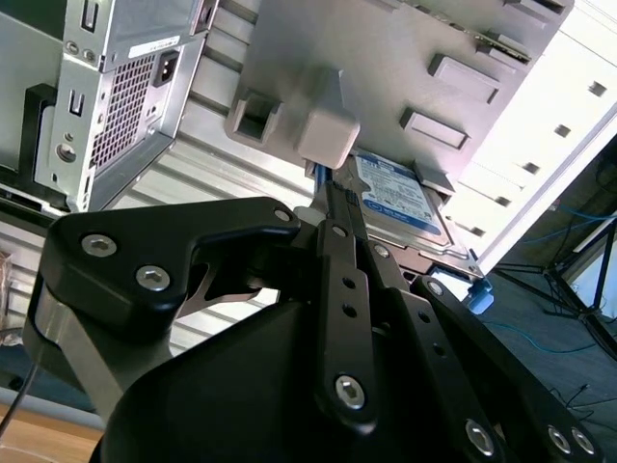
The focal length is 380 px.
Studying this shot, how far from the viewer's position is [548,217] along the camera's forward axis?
4.260 feet

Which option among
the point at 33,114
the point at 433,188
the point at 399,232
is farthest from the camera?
the point at 433,188

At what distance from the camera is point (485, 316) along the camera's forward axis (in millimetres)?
1559

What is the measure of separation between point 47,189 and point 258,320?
0.568 feet

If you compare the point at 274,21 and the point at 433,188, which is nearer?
the point at 274,21

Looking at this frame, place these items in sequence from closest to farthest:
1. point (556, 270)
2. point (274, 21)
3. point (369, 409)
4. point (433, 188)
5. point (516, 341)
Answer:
point (369, 409)
point (274, 21)
point (433, 188)
point (556, 270)
point (516, 341)

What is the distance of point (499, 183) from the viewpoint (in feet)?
1.21

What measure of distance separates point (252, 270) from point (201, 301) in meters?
0.02

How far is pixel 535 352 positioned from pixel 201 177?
5.934 ft

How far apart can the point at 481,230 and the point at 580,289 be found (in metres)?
1.14

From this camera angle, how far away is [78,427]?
2.705ft

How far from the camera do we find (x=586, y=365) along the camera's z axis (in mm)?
1708

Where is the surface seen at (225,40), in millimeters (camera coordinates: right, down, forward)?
(-67, -154, 309)

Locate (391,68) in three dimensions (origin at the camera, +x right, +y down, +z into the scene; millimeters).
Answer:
(69, -131, 310)

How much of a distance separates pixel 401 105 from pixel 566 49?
13.5 centimetres

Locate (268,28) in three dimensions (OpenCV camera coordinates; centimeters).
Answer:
(-3.1, -15.9, 30.0)

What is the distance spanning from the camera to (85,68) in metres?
0.16

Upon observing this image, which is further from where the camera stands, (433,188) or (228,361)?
(433,188)

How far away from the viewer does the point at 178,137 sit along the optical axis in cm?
35.4

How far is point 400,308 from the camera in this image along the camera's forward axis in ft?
0.31

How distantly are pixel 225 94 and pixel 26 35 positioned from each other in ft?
0.58

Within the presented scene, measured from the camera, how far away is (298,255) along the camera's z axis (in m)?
0.11

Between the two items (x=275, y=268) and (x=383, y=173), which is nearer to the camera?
(x=275, y=268)
